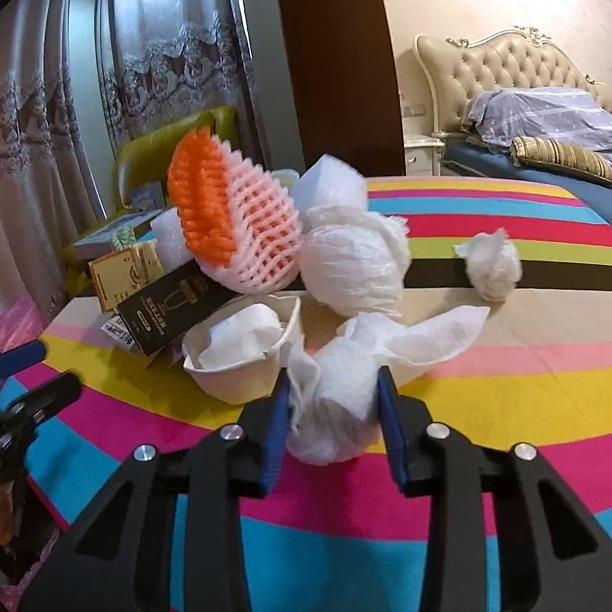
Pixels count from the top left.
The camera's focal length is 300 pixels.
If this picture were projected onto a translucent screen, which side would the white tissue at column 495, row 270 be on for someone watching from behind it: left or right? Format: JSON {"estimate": "left"}
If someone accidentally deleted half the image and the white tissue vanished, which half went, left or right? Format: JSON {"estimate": "right"}
